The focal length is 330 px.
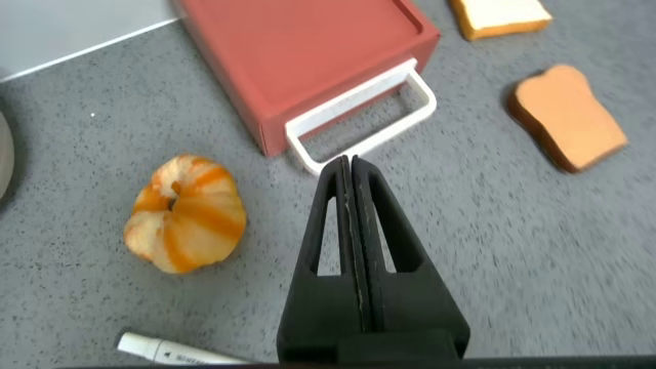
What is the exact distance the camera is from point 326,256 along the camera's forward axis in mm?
311

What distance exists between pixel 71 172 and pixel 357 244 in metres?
0.348

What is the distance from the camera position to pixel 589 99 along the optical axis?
0.366m

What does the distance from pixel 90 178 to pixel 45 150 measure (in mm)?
59

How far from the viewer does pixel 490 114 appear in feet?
1.240

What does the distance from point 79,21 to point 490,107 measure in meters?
0.459

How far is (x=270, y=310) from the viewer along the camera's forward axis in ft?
0.962

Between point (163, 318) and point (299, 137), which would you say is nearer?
point (163, 318)

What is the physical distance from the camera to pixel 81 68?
36.5 centimetres

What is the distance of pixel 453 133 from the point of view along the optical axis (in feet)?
1.201

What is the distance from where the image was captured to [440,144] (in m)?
0.360

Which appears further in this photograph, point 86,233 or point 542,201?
point 542,201

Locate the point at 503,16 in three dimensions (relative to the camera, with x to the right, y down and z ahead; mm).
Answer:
(223, -203, 401)

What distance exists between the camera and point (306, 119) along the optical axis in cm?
29.7

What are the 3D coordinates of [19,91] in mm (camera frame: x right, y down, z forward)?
(-322, -98, 350)

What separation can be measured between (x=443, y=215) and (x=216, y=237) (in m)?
0.218

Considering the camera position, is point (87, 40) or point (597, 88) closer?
point (87, 40)

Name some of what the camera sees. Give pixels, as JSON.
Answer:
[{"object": "white handle", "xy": [361, 111]}]
